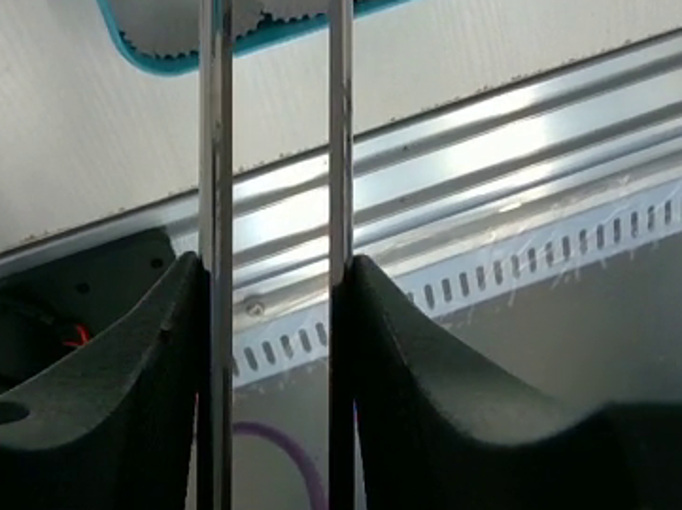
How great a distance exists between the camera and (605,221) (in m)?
0.45

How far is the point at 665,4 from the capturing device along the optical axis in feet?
1.27

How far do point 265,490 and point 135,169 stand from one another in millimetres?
238

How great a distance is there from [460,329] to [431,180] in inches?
4.17

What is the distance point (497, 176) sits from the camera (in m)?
0.41

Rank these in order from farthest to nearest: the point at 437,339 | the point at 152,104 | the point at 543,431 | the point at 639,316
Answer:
the point at 639,316, the point at 152,104, the point at 437,339, the point at 543,431

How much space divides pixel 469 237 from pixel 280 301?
114mm

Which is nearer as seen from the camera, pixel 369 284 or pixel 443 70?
pixel 369 284

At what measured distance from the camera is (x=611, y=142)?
0.42 metres

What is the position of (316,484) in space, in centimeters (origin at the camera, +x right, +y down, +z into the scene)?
(-1.7, 14.6, 49.0)

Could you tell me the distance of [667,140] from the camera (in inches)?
17.02

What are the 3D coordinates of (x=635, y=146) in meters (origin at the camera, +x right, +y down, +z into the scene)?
(0.167, -0.062, 0.428)

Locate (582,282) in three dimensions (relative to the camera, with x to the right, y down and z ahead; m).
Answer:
(0.148, 0.016, 0.470)

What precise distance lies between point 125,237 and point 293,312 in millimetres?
105

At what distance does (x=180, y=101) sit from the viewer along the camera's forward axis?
34.7 cm

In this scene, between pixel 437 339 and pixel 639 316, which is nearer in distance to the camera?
pixel 437 339

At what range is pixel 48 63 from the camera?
32.2cm

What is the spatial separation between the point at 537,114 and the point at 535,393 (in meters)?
0.34

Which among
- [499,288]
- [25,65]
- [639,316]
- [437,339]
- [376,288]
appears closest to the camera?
[437,339]

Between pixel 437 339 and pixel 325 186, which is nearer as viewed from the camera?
pixel 437 339

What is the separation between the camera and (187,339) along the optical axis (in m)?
0.11

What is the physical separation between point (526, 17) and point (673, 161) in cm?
13.7

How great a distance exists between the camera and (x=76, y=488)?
0.169ft
